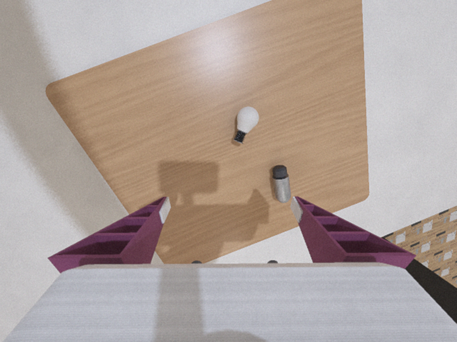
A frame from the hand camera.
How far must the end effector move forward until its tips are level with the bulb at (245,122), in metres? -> 0.076m.
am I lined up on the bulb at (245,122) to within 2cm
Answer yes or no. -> No.
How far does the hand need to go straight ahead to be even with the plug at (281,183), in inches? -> 2.8in.
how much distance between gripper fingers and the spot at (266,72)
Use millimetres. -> 157mm.
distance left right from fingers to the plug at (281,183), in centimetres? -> Right: 7.0cm.
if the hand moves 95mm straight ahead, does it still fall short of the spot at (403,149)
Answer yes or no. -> Yes.
